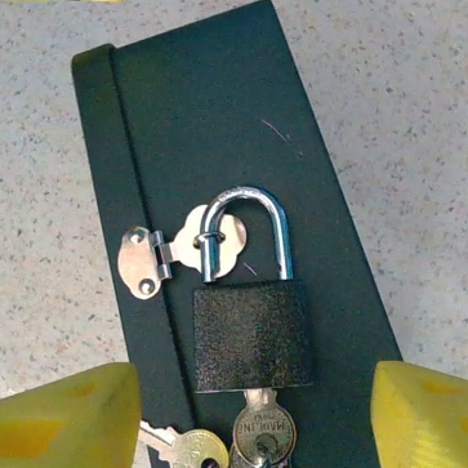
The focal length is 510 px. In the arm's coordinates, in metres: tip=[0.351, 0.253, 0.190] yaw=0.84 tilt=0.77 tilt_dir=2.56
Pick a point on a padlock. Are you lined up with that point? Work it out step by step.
Padlock: pixel (244, 330)
Spot straight below the gripper: (279, 377)
Gap right in the image ~ -0.010 m
Gap up in the image ~ 0.013 m
Image right, in the arm's axes = (cos(yaw), sin(yaw)) = (cos(0.84), sin(0.84)) = (0.667, 0.745)
Image up, in the arm's axes = (-sin(yaw), cos(yaw)) = (-0.745, 0.667)
Move = gap right * image right + gap up * image up = -0.010 * (0.667, 0.745) + 0.013 * (-0.745, 0.667) = (-0.016, 0.001) m
New position = tip + move = (0.351, 0.253) + (-0.016, 0.001) = (0.335, 0.254) m
Length of the move = sqrt((-0.016)**2 + 0.001**2) = 0.016 m
Lined up (within 0.02 m)? 0.016 < 0.02, so yes
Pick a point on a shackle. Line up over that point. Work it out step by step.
Shackle: pixel (279, 227)
Spot straight below the gripper: (279, 377)
Gap right in the image ~ 0.000 m
Gap up in the image ~ 0.043 m
Image right, in the arm's axes = (cos(yaw), sin(yaw)) = (cos(0.84), sin(0.84)) = (0.667, 0.745)
Image up, in the arm's axes = (-sin(yaw), cos(yaw)) = (-0.745, 0.667)
Move = gap right * image right + gap up * image up = 0.000 * (0.667, 0.745) + 0.043 * (-0.745, 0.667) = (-0.032, 0.029) m
New position = tip + move = (0.351, 0.253) + (-0.032, 0.029) = (0.319, 0.282) m
Length of the move = sqrt((-0.032)**2 + 0.029**2) = 0.043 m
Lined up before the move (within 0.02 m)? 0.043 >= 0.02, so no
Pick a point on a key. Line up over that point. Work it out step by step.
Key: pixel (264, 433)
Spot straight below the gripper: (279, 377)
Gap right in the image ~ -0.006 m
Gap up in the image ~ -0.015 m
Image right, in the arm's axes = (cos(yaw), sin(yaw)) = (cos(0.84), sin(0.84)) = (0.667, 0.745)
Image up, in the arm's axes = (-sin(yaw), cos(yaw)) = (-0.745, 0.667)
Move = gap right * image right + gap up * image up = -0.006 * (0.667, 0.745) + (-0.015) * (-0.745, 0.667) = (0.007, -0.014) m
New position = tip + move = (0.351, 0.253) + (0.007, -0.014) = (0.358, 0.239) m
Length of the move = sqrt(0.007**2 + (-0.014)**2) = 0.016 m
Lined up before the move (within 0.02 m)? 0.016 < 0.02, so yes
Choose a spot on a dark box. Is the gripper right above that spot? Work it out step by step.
Dark box: pixel (221, 105)
Spot straight below the gripper: (279, 377)
Gap right in the image ~ -0.019 m
Gap up in the image ~ 0.089 m
Image right, in the arm's axes = (cos(yaw), sin(yaw)) = (cos(0.84), sin(0.84)) = (0.667, 0.745)
Image up, in the arm's axes = (-sin(yaw), cos(yaw)) = (-0.745, 0.667)
Move = gap right * image right + gap up * image up = -0.019 * (0.667, 0.745) + 0.089 * (-0.745, 0.667) = (-0.079, 0.045) m
New position = tip + move = (0.351, 0.253) + (-0.079, 0.045) = (0.272, 0.298) m
Length of the move = sqrt((-0.079)**2 + 0.045**2) = 0.091 m
Lined up (within 0.02 m)? 0.091 >= 0.02, so no
